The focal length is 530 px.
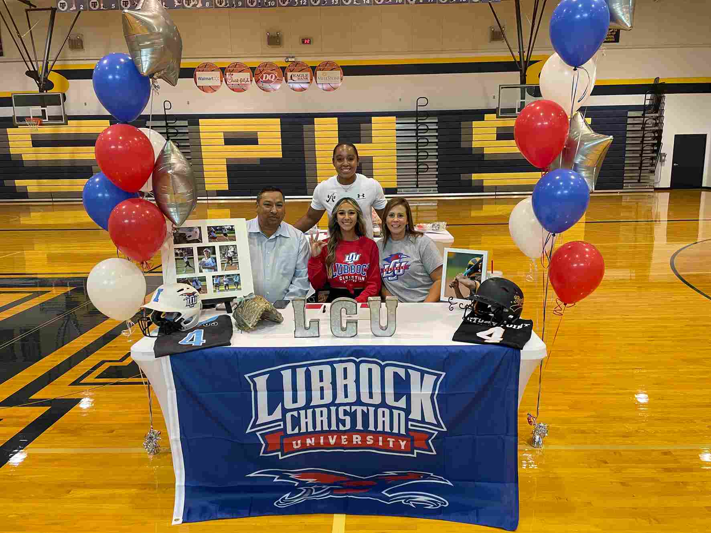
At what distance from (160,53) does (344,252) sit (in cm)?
167

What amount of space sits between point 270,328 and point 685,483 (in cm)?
242

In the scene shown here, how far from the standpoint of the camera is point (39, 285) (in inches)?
278

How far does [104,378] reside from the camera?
436 cm

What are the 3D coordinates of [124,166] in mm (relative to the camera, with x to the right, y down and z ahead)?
(-1230, -532, 2813)

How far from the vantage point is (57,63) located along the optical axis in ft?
48.1

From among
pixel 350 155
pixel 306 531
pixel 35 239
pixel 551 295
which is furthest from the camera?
pixel 35 239

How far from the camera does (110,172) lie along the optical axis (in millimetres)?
2856

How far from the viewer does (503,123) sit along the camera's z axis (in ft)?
48.8

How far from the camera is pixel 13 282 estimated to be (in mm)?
7225

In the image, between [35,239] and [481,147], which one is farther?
[481,147]

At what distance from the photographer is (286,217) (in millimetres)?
11477

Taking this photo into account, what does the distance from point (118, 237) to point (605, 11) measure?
282 cm

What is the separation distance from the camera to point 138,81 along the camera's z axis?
2.89m

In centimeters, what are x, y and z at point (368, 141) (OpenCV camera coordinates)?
(38, -357, 1502)

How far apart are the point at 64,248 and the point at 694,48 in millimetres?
16513

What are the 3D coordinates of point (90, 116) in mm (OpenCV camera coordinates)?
(-7542, -4274, 15003)

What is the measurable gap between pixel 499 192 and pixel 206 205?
831cm

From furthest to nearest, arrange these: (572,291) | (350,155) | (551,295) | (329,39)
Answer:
1. (329,39)
2. (551,295)
3. (350,155)
4. (572,291)

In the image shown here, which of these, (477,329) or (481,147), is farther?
(481,147)

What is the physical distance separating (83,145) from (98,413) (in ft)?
45.0

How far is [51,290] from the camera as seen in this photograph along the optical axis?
6.84 m

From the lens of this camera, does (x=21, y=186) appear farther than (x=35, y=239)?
Yes
